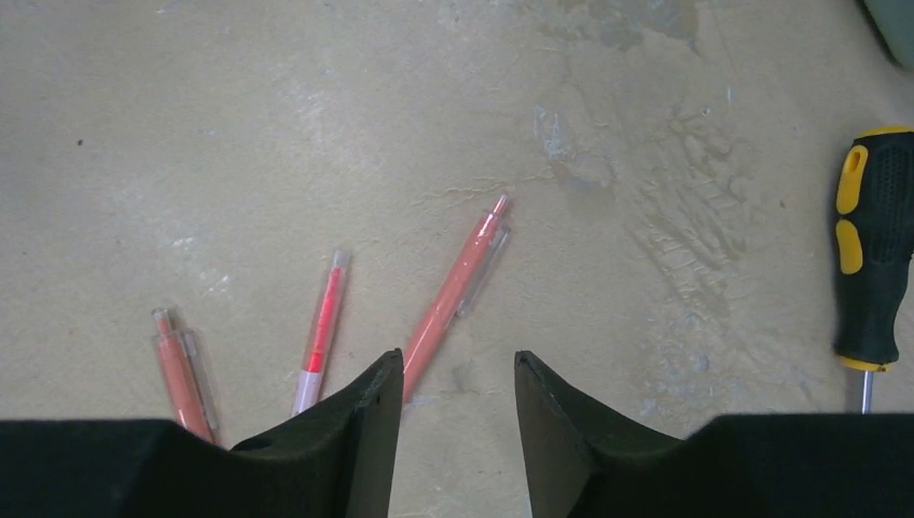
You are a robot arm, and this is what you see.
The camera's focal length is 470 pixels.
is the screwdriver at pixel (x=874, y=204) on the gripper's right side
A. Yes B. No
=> A
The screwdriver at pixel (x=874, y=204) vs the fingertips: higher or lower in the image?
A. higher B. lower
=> A
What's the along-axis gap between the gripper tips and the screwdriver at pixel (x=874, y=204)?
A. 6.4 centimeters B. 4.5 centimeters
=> A
